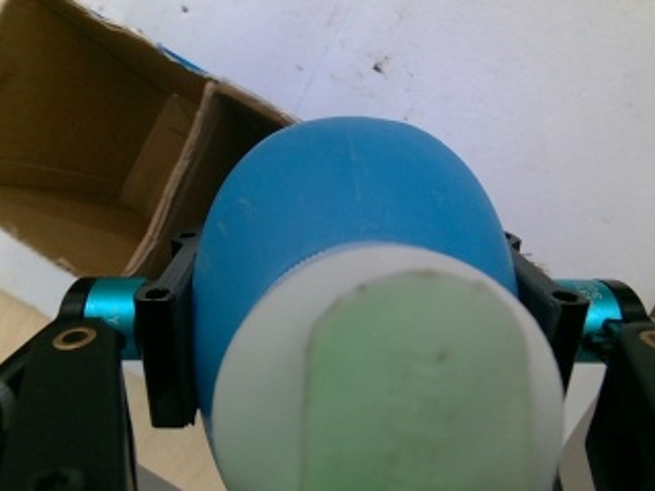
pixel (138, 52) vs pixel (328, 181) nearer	pixel (328, 181)
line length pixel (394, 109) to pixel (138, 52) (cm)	18.6
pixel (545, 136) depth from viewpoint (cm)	32.6
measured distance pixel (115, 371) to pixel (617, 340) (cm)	8.1
